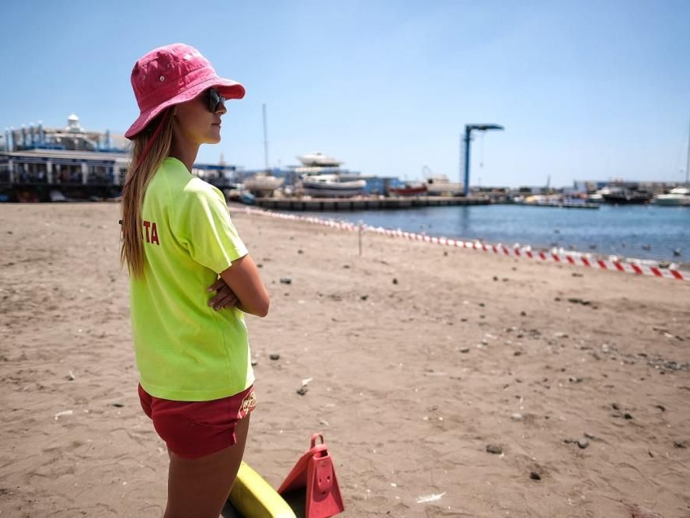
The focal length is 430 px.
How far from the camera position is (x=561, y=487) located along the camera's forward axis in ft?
10.6

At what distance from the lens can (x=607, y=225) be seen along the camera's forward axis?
46.7 meters

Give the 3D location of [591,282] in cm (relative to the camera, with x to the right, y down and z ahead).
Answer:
(685, 66, 1183)

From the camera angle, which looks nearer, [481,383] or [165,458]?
[165,458]

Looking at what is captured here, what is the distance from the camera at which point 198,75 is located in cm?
169

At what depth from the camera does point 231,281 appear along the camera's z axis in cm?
156

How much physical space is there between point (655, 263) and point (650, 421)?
53.3 ft

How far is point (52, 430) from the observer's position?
3.68 metres

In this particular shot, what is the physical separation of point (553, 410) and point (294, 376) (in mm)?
2831

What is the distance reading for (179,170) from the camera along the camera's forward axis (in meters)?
1.55

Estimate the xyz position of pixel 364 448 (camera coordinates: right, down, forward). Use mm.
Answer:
(172, 1618, 3705)

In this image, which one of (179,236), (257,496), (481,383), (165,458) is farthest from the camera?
(481,383)

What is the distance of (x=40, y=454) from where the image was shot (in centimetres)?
334

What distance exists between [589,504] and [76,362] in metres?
5.24

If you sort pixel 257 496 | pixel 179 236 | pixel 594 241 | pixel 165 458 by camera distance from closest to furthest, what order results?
1. pixel 179 236
2. pixel 257 496
3. pixel 165 458
4. pixel 594 241

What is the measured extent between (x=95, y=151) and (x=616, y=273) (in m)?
59.8

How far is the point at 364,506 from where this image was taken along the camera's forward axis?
9.83 feet

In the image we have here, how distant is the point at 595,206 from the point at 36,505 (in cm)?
8715

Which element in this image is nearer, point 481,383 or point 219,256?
point 219,256

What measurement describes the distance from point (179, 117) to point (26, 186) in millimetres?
46360

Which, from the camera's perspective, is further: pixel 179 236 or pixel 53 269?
pixel 53 269

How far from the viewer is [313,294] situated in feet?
29.4

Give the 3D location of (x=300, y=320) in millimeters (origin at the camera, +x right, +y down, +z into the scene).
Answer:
(-731, 1018, 7171)
